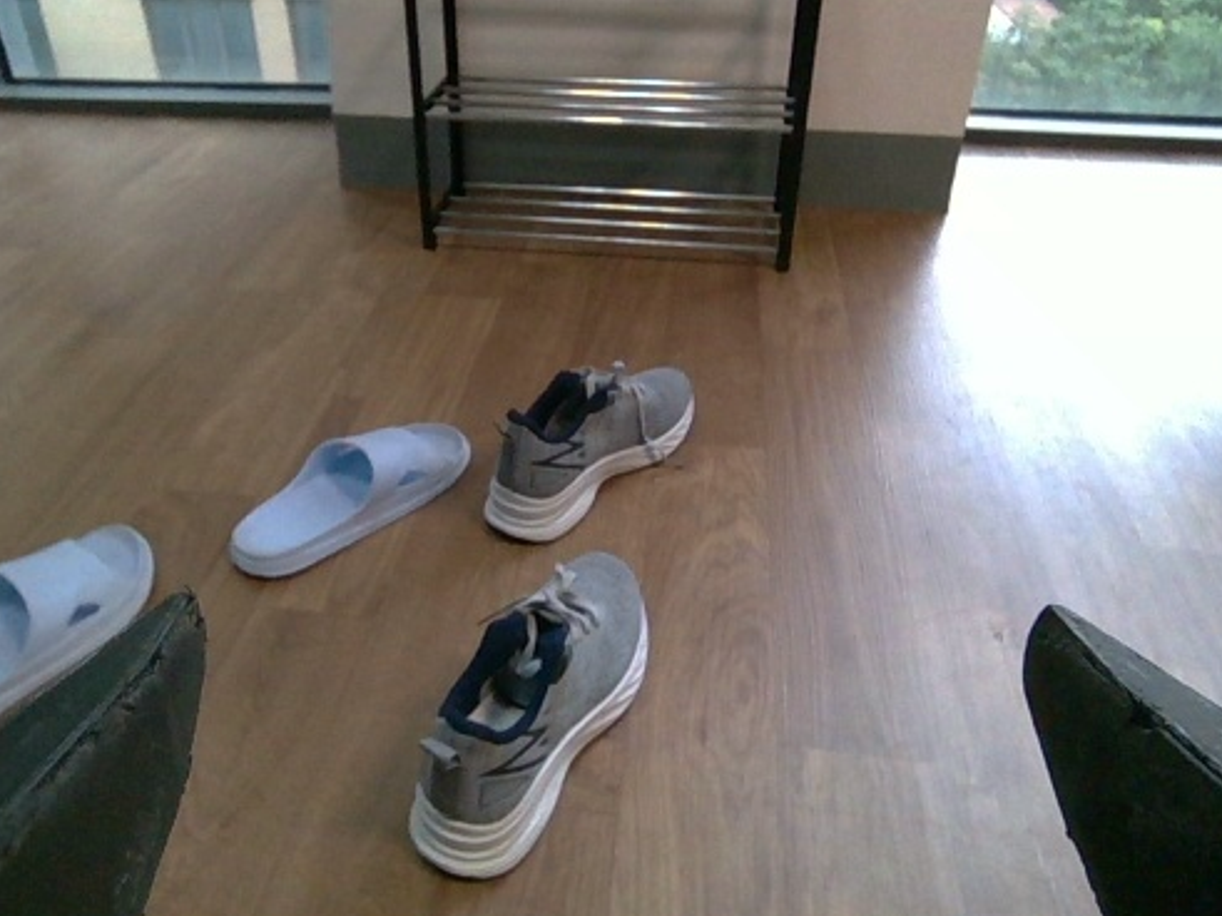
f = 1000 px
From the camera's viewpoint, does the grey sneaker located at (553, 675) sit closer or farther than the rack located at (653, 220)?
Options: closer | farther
closer
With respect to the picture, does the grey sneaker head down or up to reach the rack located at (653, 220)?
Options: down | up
up
